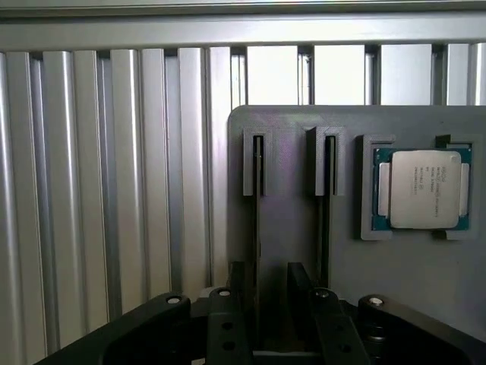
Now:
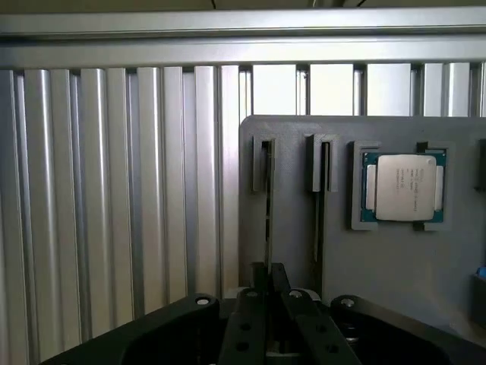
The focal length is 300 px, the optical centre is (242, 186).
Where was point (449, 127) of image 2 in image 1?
[475, 117]
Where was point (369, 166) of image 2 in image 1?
[381, 164]
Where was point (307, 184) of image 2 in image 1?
[308, 186]
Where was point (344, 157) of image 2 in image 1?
[352, 154]
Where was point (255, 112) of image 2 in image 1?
[249, 102]
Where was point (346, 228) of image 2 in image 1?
[355, 238]
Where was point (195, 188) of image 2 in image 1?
[179, 190]
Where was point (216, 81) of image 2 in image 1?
[204, 65]
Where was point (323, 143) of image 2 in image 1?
[327, 137]
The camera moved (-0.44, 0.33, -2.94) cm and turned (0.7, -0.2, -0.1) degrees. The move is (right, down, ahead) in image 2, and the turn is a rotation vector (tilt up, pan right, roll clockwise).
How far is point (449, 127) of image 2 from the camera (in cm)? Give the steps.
Match in image 1: (475, 117)
Lens distortion: small
With the camera's turn undone = (475, 117) rotated by (-0.7, 0.2, 0.1) degrees = (476, 121)
Parallax in x = 476 − 449 = 27 px
Pixels from centre = 476 − 242 = 234 px
Depth = (focal length × move right − pixels from centre × move ahead) ÷ parallax = (300 × (-0.44) − 234 × (-2.94)) ÷ 27 = (-132 − (-687.96)) ÷ 27 = 555.96 ÷ 27 = 20.6 cm
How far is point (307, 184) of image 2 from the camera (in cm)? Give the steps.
Match in image 1: (308, 186)
Lens distortion: small
With the camera's turn undone = (308, 186) rotated by (-0.7, 0.2, 0.1) degrees = (309, 190)
Parallax in y = 190 − 184 = 6 px, too small to triangulate
Estimated depth ≈ 19.6 cm
